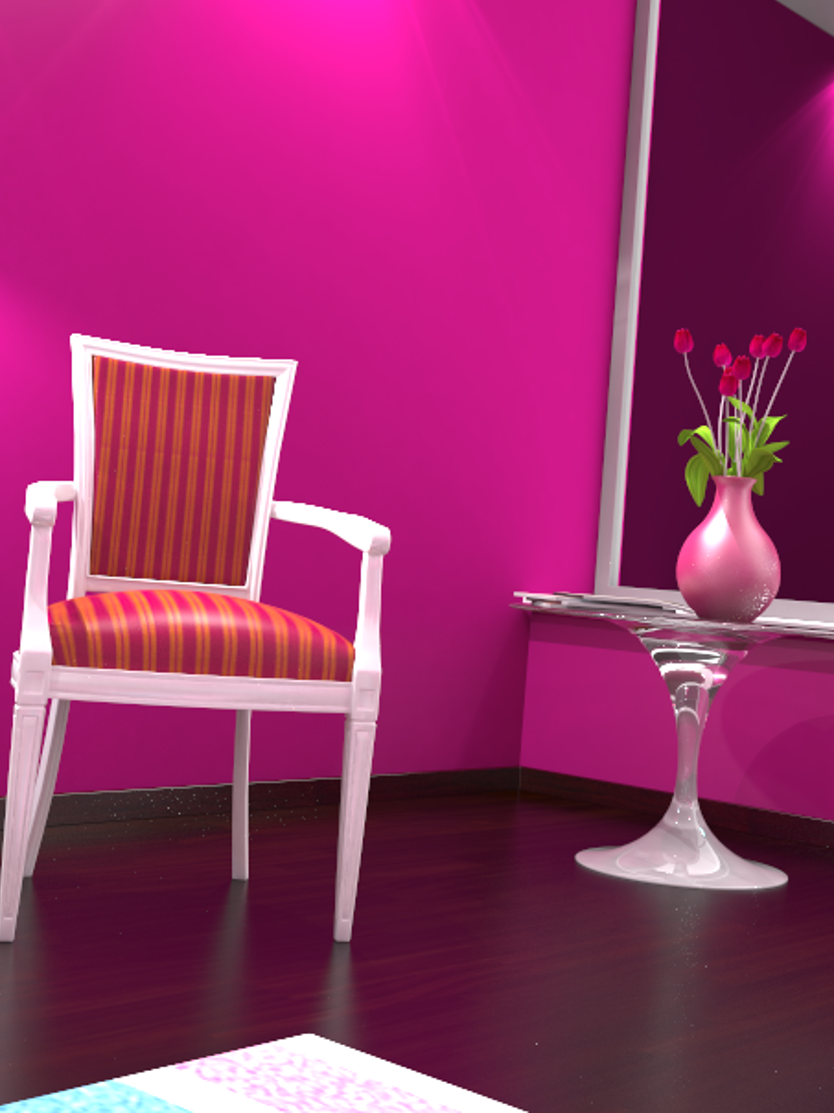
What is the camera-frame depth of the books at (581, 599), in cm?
332.0
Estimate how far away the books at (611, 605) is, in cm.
328.5
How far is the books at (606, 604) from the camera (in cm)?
328.2
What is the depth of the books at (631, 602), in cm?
328.3
